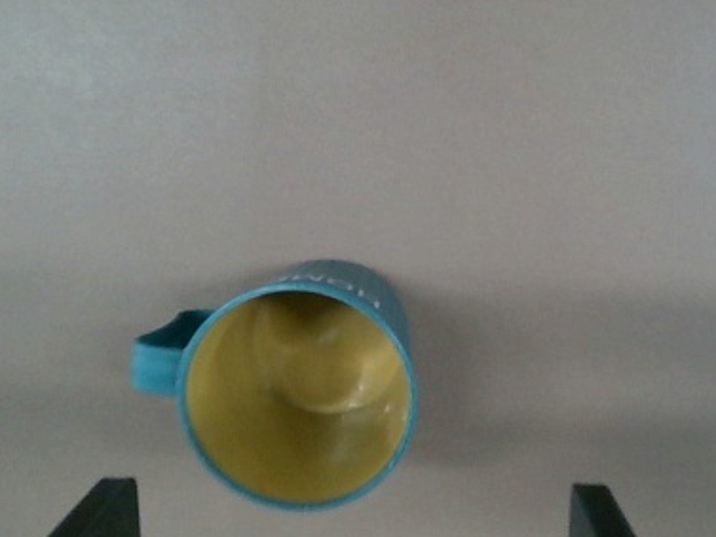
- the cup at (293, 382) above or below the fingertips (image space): above
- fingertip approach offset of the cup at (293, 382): 18.4 cm
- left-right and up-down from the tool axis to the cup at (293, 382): 4.3 cm left, then 3.3 cm down
